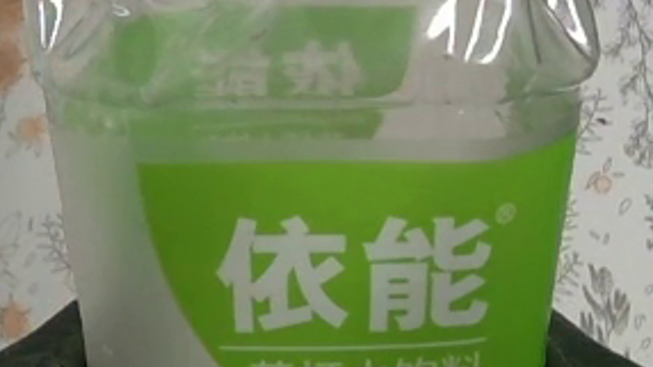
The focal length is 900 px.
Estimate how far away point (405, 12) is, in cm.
8.1
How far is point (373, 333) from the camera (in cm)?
8.7
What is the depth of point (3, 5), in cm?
50.5
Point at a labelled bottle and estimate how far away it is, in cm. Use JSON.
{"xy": [316, 46], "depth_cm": 8.0}
